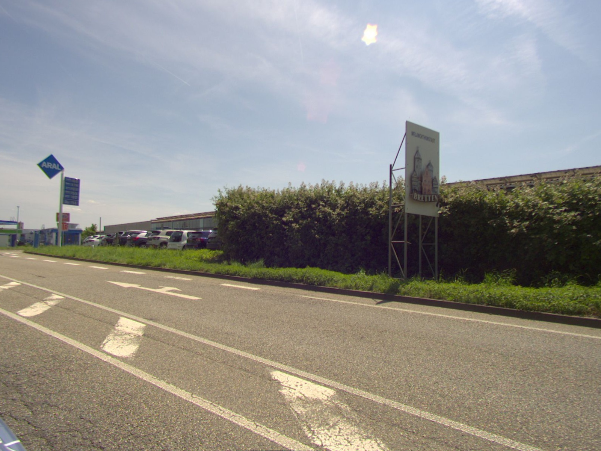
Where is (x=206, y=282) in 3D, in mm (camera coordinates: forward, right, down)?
(11815, -2999, 1763)

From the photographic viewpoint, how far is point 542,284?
9300 millimetres

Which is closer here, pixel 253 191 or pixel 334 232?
pixel 334 232

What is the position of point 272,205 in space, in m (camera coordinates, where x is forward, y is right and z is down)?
(14.29, -1.08, -0.76)

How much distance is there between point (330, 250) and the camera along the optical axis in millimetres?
11927

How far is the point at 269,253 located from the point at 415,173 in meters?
6.27

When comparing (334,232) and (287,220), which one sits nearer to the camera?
(334,232)

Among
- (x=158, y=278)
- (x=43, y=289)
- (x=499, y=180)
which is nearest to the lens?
(x=43, y=289)

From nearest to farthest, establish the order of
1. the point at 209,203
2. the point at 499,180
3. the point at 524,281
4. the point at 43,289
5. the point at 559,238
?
the point at 559,238 → the point at 524,281 → the point at 43,289 → the point at 209,203 → the point at 499,180

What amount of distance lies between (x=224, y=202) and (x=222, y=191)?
858mm

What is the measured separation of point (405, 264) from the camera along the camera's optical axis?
11739mm

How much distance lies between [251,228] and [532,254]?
962cm

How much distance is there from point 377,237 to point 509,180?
15.4m

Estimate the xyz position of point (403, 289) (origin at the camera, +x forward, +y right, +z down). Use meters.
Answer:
(8.23, 2.21, 1.35)

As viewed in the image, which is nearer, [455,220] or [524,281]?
[524,281]

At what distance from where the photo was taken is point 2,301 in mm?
8094

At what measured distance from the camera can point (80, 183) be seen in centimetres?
3242

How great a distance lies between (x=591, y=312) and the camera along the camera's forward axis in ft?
20.3

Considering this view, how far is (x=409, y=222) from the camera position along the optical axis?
10.9 meters

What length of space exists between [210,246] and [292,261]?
5.05m

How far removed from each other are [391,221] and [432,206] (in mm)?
1538

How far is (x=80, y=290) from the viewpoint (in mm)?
9947

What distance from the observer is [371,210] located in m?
12.1
